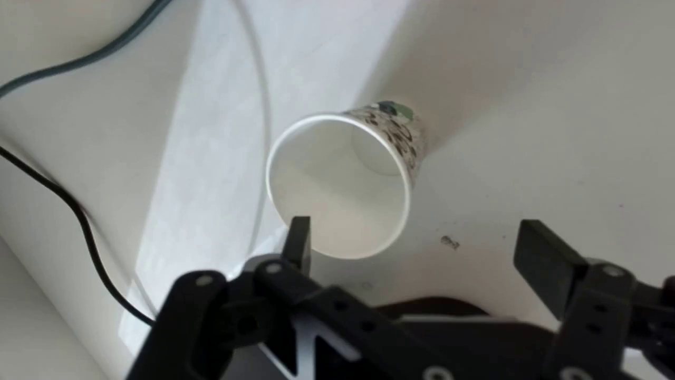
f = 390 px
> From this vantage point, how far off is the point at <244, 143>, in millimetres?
380 millimetres
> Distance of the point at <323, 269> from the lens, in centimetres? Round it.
40 centimetres
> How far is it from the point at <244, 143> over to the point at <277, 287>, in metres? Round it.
0.29 metres
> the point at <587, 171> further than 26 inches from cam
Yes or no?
no
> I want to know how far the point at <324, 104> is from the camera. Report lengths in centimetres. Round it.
33 centimetres
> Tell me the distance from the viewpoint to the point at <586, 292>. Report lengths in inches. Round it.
4 inches
